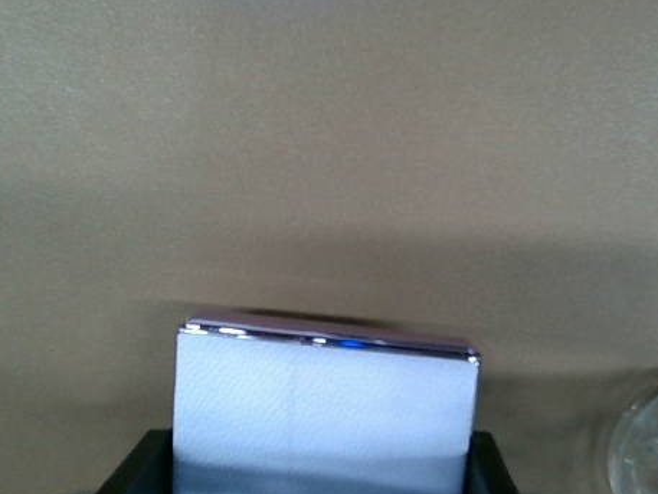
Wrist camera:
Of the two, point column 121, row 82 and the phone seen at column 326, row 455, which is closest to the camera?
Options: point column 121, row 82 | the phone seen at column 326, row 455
the phone seen at column 326, row 455
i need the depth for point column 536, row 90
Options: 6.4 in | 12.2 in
6.4 in
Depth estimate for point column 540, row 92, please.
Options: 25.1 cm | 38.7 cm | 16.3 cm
16.3 cm
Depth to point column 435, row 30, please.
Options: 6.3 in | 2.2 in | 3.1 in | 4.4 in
6.3 in
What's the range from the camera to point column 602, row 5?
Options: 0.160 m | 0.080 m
0.160 m
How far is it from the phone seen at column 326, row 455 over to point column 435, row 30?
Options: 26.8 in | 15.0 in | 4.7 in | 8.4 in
4.7 in
